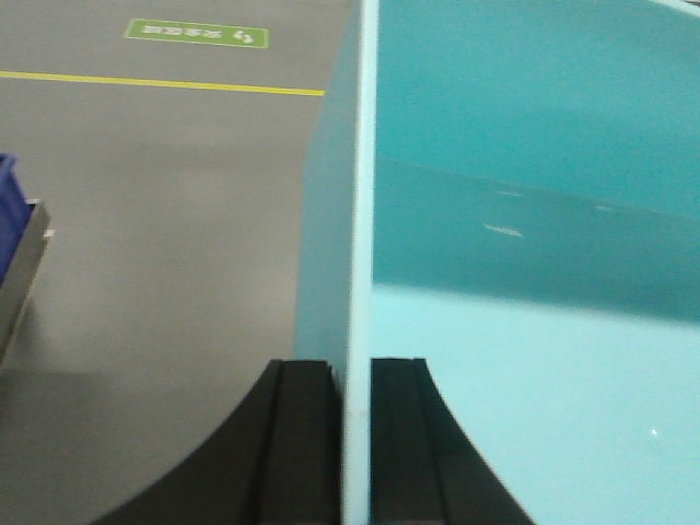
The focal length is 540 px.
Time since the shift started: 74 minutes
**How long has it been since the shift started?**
It has been 74 minutes since the shift started.

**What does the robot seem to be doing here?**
It seems to be gripping a teal bin by the edge of its wall, perhaps to move it.

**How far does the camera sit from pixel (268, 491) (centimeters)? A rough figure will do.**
8cm

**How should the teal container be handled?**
Grip its rim firmly and keep it level.

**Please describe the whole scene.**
Black gripper jaws at the bottom sit on either side of the pale edge of a teal container, which fills the right side of the view. On the left is a grey floor with a yellow line and a green sign with white markings. Part of a dark blue object resting on something grey shows at the left edge.

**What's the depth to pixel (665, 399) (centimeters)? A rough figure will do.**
25cm

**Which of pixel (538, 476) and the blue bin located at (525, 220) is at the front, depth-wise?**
pixel (538, 476)

